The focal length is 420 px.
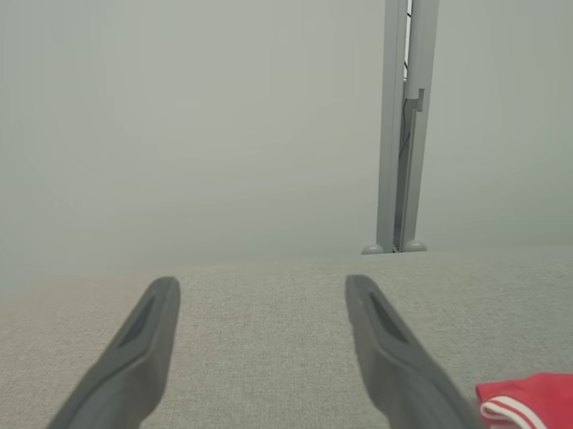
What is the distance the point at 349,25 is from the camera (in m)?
0.637

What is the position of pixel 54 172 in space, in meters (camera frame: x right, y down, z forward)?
(-0.415, -0.076, 0.735)

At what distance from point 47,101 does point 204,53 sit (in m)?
0.279

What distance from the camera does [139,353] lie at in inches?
2.94

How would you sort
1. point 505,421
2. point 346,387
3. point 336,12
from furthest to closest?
point 336,12 > point 346,387 > point 505,421

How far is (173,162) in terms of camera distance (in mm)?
721

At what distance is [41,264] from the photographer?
0.808 m

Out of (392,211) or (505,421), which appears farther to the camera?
(392,211)

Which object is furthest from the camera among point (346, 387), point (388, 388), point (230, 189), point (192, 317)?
point (230, 189)

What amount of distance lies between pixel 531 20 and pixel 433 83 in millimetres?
153

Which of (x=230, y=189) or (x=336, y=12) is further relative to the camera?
(x=230, y=189)

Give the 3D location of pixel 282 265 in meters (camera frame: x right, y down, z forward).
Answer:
(-0.005, 0.056, 0.457)

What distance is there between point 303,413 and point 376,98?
0.537 m

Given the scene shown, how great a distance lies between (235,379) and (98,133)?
1.867 ft

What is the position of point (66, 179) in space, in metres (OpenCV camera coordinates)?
(-0.395, -0.063, 0.739)

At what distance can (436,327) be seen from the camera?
32.2 cm

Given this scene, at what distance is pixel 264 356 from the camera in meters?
0.303

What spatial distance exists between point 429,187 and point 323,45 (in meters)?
0.294

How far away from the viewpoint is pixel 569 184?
71.9 centimetres

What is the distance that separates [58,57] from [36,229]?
323mm

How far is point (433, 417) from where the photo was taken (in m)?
0.065

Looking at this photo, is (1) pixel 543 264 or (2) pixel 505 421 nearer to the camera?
(2) pixel 505 421

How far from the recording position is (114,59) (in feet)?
2.171
